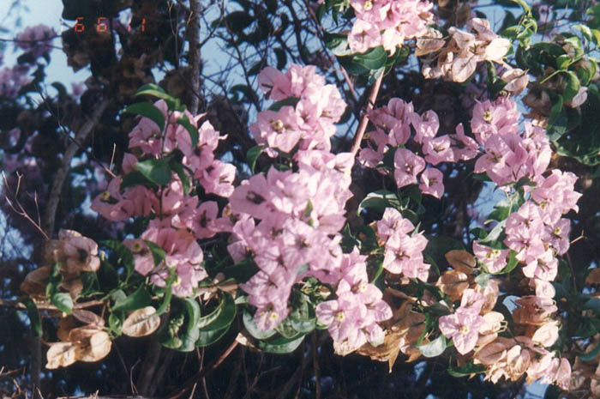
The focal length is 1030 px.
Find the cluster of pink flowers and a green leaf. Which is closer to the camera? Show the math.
Cluster of pink flowers: pixel (303, 215), depth ≈ 101.5 cm
Green leaf: pixel (364, 61), depth ≈ 122.9 cm
Depths: 101.5 < 122.9
Closer to the camera: cluster of pink flowers
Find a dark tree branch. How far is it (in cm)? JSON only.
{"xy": [68, 166], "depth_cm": 150.9}
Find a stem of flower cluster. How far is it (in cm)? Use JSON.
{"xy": [366, 115], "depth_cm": 130.0}
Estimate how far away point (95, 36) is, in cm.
154.5
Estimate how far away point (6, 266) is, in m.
1.547
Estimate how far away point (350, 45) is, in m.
1.205
